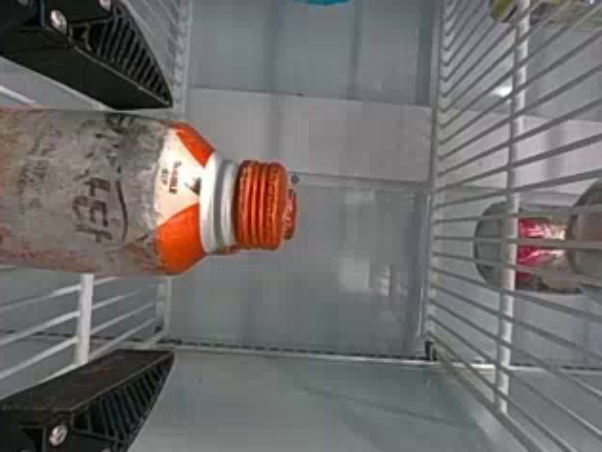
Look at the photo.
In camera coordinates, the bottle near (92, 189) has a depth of 15.1 centimeters.
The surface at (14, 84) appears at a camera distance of 43.0 centimeters.
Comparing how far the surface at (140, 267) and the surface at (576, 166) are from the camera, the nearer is the surface at (140, 267).
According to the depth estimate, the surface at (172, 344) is 43.1 centimeters from the camera.
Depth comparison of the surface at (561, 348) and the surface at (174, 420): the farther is the surface at (561, 348).
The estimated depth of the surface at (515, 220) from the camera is 27.1 centimeters.
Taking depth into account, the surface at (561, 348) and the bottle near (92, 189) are 50.7 centimeters apart.
